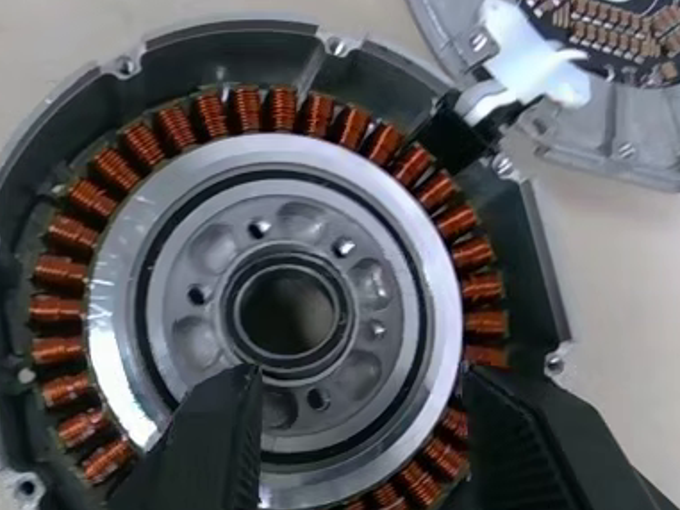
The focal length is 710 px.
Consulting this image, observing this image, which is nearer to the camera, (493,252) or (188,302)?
(188,302)

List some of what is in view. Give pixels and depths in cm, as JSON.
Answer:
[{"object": "small white connector", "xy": [525, 59], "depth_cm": 12.2}]

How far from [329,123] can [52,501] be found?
7.3 centimetres

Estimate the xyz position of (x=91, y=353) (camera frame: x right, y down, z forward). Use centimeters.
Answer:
(-3.5, 1.4, 9.8)

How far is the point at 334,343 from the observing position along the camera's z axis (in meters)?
0.109

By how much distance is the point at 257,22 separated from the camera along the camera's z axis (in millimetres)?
110

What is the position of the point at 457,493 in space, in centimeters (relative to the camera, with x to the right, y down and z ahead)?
(1.9, 3.8, 11.1)

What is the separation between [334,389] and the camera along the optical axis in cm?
10.6

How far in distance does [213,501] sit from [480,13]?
0.303ft

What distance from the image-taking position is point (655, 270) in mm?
152

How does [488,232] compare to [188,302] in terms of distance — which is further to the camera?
[488,232]

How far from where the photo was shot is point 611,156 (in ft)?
0.405

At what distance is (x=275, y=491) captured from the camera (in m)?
0.102

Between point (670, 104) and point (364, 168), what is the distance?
59 millimetres

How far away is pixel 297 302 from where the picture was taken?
0.358 feet

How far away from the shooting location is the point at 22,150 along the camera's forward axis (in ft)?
0.319

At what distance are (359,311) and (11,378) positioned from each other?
0.052 meters
